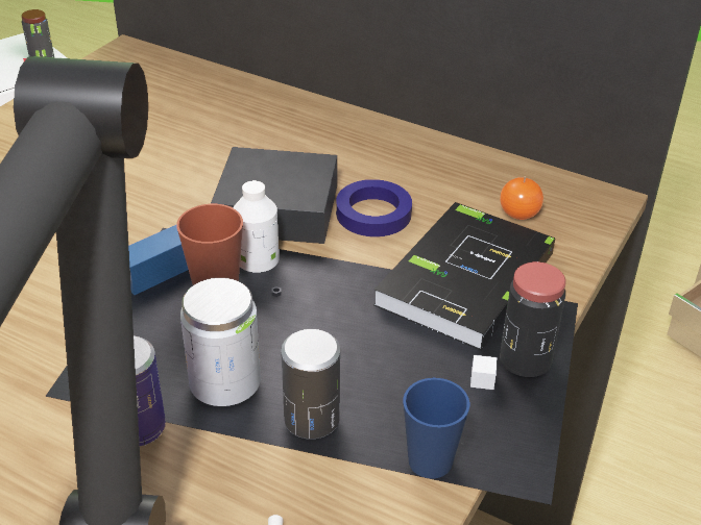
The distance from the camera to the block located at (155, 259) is 4.4 ft.
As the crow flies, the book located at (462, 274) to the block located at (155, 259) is 1.4 ft.
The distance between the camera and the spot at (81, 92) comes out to 2.4 ft.
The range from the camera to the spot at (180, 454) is 3.7 ft.
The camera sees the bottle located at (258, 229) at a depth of 4.4 ft.
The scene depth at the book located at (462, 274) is 4.4 ft.
